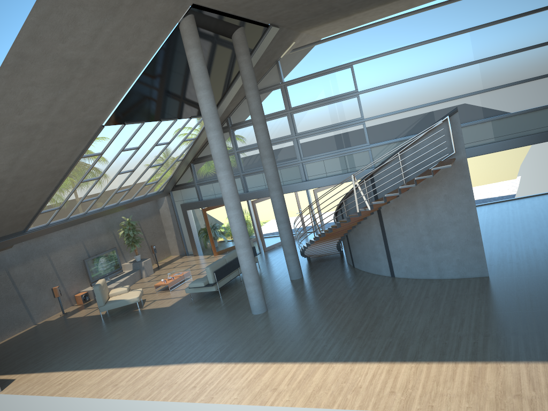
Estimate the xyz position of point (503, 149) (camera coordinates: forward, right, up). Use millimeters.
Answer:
(14299, 6925, 1685)

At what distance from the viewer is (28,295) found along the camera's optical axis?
15137 mm

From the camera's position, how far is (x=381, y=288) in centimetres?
1095

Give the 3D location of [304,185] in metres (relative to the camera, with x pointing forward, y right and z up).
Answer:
(16.58, 1.06, 0.70)

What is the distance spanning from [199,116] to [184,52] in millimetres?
4180

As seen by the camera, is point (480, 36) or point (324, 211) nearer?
point (480, 36)

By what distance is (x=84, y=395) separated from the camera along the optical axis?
9.04 m

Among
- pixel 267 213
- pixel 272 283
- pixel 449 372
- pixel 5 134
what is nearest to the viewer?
pixel 449 372

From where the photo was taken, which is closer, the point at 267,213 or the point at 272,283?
the point at 272,283

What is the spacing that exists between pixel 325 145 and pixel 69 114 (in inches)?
335

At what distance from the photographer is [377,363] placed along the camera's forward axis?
7623 mm

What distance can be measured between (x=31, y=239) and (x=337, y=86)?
1121 centimetres

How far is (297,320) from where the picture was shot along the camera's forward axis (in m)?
10.2

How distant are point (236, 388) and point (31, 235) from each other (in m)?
9.55

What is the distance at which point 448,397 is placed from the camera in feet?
20.6

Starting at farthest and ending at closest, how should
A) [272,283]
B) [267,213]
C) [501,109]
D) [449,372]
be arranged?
[267,213] > [501,109] > [272,283] > [449,372]

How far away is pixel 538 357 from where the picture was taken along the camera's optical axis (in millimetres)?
6710

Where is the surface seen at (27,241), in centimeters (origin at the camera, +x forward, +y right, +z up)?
(1538, -800, -115)

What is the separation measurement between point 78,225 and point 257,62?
8.67 metres

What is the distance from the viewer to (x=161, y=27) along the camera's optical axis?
33.3ft

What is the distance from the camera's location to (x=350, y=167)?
52.8 feet

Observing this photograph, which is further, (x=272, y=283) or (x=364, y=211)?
(x=272, y=283)

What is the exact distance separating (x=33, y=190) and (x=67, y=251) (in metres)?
4.78
